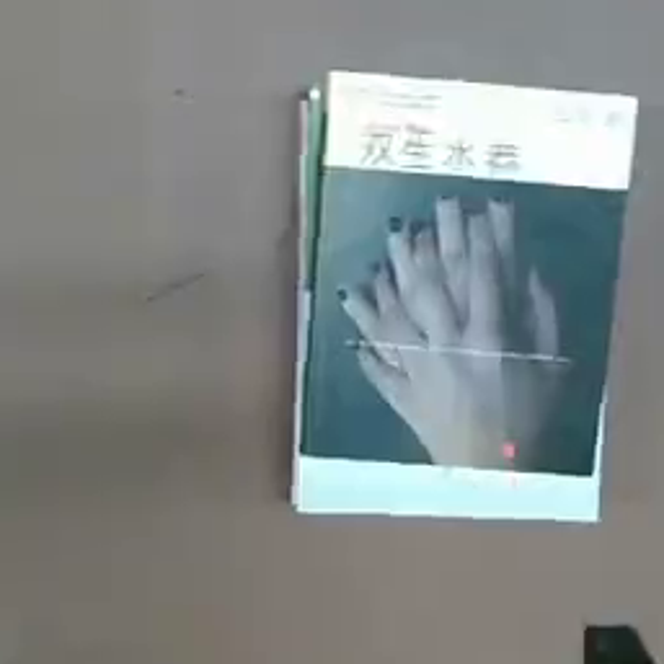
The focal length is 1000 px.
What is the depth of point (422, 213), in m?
0.538
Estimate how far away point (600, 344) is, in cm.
55.0
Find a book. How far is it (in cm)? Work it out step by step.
Pixel: (461, 202)
Edges: (455, 515), (469, 83)
Apparent size = sqrt((469 - 455)**2 + (515 - 83)**2) = 432 px
Actual size ~ 24.2 cm
Distance from the camera = focal length * actual size / apparent size = 1000 * 24.2 / 432 = 56.0 cm
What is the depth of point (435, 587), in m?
0.616
